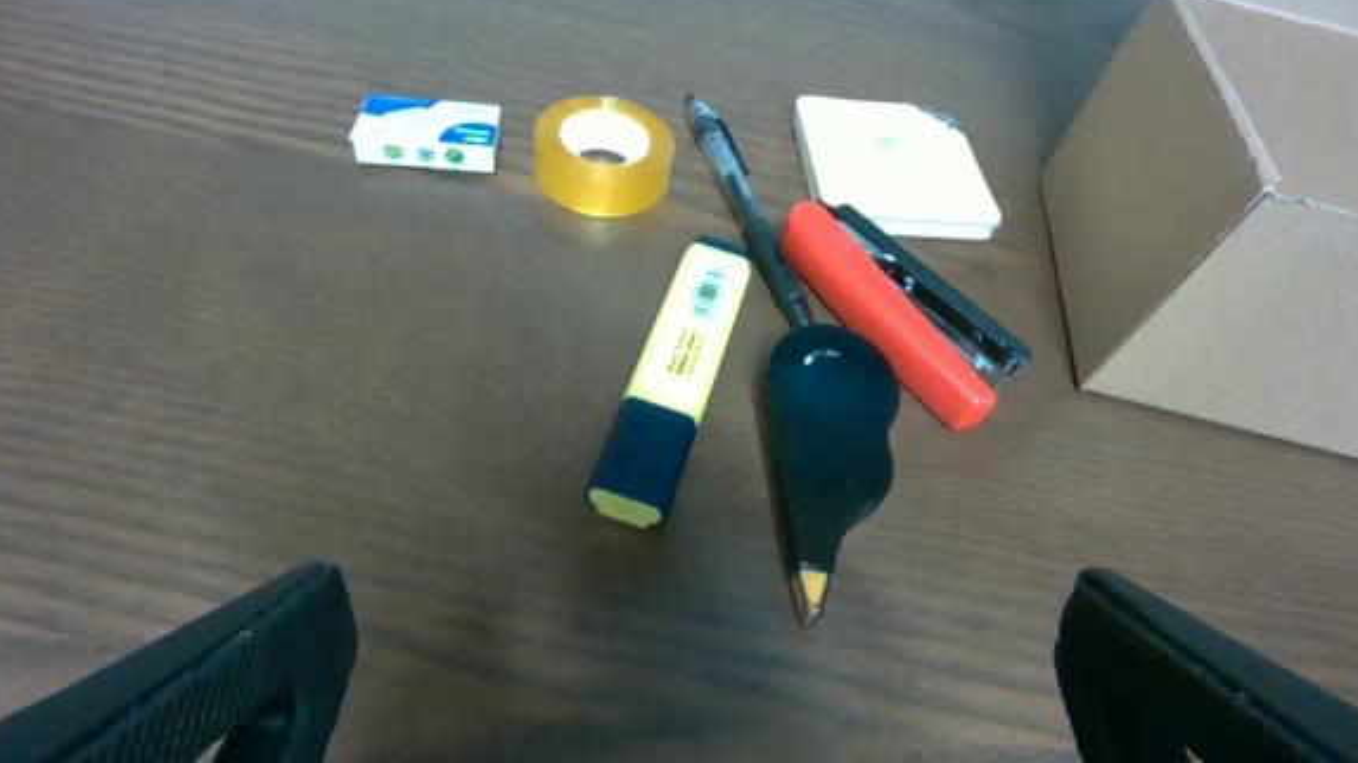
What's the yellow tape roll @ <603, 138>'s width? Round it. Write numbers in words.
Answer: five centimetres
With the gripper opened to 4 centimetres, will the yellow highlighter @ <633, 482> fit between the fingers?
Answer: yep
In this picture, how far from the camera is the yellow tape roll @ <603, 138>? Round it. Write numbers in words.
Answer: thirty-one centimetres
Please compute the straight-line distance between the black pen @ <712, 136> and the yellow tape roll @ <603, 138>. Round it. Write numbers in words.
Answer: five centimetres
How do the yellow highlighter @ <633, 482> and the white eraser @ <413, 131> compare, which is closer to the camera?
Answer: the yellow highlighter
